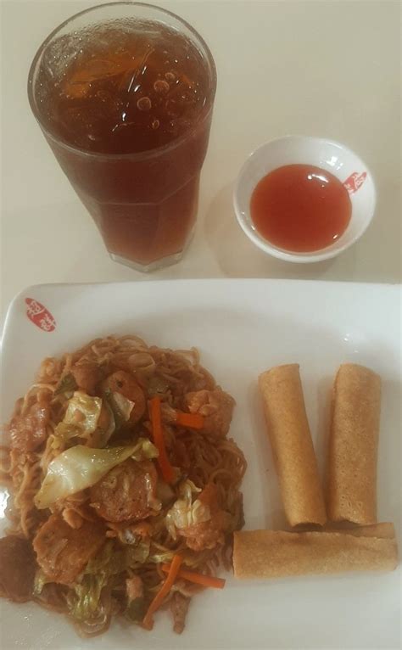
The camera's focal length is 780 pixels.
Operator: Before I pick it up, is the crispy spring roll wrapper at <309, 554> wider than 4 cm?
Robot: nope
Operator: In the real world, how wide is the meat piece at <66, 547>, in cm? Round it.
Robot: 4 cm
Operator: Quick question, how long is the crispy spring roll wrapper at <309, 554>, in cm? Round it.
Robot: 9 cm
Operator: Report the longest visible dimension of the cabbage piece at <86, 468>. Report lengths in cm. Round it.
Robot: 7 cm
